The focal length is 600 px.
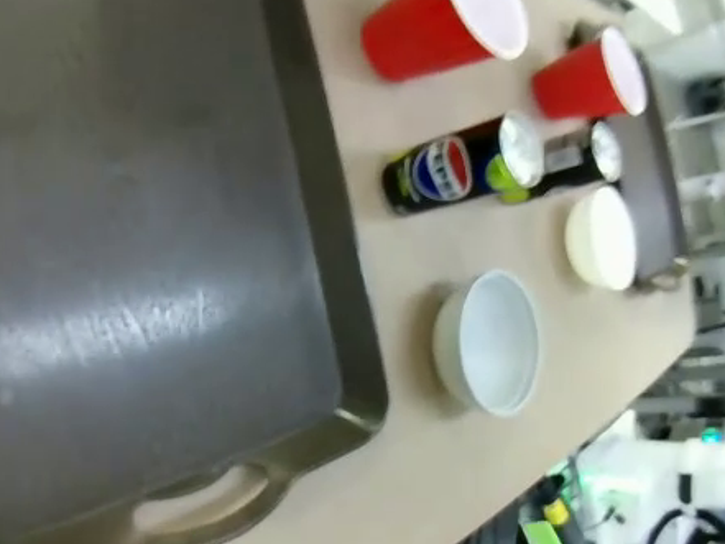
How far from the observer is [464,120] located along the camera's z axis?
553 mm

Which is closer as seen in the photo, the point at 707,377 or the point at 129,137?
the point at 129,137

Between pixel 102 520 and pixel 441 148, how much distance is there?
32.6cm

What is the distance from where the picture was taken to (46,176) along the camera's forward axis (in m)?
0.289

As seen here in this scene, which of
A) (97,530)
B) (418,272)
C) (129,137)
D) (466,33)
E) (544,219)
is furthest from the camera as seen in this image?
(544,219)

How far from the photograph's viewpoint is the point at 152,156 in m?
0.339

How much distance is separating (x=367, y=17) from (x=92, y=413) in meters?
0.380

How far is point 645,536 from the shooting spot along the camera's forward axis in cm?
95.1

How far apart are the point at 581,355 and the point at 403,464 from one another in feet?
1.029

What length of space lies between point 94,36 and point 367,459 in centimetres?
35.2

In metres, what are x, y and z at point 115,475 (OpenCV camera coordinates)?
(-0.134, 0.110, 0.293)

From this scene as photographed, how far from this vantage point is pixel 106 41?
0.324 meters

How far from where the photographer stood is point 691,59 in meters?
3.917

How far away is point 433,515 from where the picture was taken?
0.485 meters

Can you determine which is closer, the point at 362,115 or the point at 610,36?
the point at 362,115

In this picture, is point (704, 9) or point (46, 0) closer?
point (46, 0)

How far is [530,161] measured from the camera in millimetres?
394

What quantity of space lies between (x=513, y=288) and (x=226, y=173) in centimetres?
26.7

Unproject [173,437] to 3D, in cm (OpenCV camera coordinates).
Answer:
(-10.9, 9.5, 32.3)

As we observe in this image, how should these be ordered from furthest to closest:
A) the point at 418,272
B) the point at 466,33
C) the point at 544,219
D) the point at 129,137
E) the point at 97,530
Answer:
the point at 544,219 → the point at 418,272 → the point at 466,33 → the point at 129,137 → the point at 97,530

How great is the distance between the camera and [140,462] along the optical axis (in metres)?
0.306

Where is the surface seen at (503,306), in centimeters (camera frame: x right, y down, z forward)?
(12.4, 2.9, 51.3)

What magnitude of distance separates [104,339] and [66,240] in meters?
0.058
